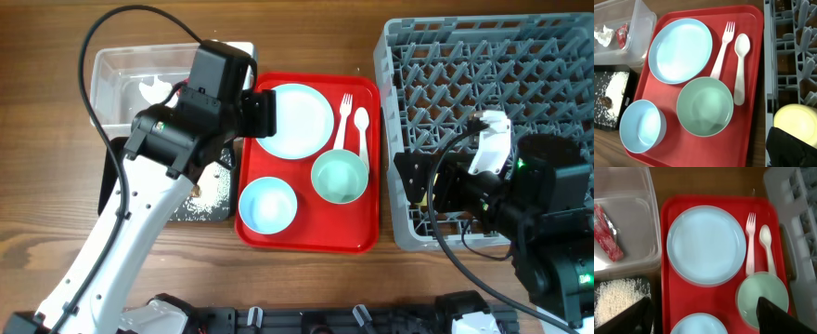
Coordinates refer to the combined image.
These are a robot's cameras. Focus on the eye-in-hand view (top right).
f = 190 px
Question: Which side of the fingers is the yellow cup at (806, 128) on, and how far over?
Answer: Close to 6.3 inches right.

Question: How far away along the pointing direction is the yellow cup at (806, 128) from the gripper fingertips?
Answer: 4.2 inches more.

